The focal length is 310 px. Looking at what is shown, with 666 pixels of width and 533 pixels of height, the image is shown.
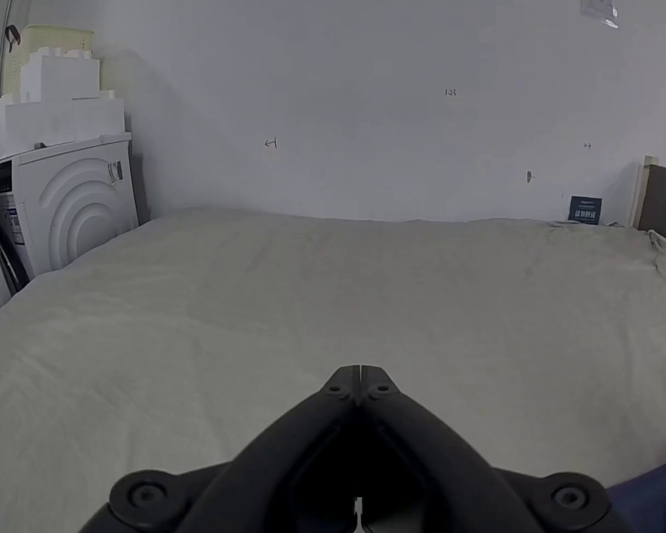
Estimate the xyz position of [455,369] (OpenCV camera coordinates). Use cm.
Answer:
(17.0, 14.9, 40.2)

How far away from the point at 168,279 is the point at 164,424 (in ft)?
1.260

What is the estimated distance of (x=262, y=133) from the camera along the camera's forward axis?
3.466ft

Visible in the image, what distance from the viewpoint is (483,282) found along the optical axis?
24.43 inches

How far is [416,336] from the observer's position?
0.472 meters

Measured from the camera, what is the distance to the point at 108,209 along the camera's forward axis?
0.962 meters

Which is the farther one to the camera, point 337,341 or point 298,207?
point 298,207

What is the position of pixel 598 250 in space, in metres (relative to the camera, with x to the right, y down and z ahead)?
(0.815, -0.026, 0.717)

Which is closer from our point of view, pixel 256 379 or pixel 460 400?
pixel 460 400

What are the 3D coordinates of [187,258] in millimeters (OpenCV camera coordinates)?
(-367, -14, 731)

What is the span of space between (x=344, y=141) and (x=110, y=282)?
0.850m

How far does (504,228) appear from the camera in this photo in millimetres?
935

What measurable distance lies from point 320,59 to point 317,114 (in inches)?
7.96

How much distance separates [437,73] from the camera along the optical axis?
0.879m

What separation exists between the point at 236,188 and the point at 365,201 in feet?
1.668

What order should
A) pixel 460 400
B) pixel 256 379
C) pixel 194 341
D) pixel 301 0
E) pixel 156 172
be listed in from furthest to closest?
pixel 156 172
pixel 301 0
pixel 194 341
pixel 256 379
pixel 460 400

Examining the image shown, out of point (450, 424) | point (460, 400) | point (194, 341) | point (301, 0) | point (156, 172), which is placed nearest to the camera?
point (450, 424)

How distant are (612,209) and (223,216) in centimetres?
162.9

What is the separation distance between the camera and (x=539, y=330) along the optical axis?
0.453 meters

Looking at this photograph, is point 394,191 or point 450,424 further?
point 394,191

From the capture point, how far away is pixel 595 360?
0.362 m

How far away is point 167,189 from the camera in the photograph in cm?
120.8

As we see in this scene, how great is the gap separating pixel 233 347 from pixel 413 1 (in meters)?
1.160
